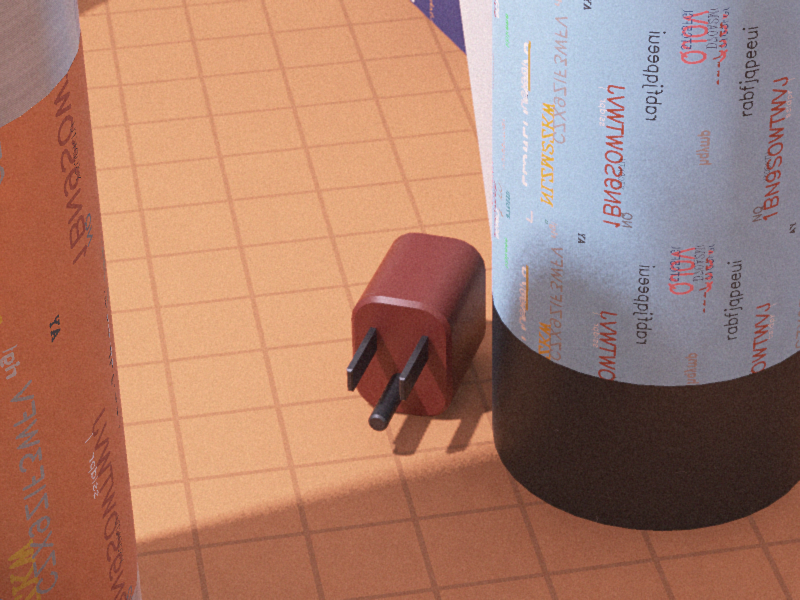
**Camera-wise, pixel [464, 155] or pixel [716, 354], which is closer?**
pixel [716, 354]

**Estimate the distance between the camera and the charger at [417, 327]. A rough figure will do.**
about 55 cm

**quick q: pixel [485, 81] under 140 cm from the cam? True or false?**
true

**what's the real distance the charger at [417, 327] to pixel [563, 546]
A rough figure will do.**
about 6 cm

**how far between pixel [754, 598] and pixel [464, 155]
A rough figure will do.**
about 20 cm

**Work out how far pixel [751, 484] is from the camera's viewpoint. A rough figure will do.**
about 52 cm

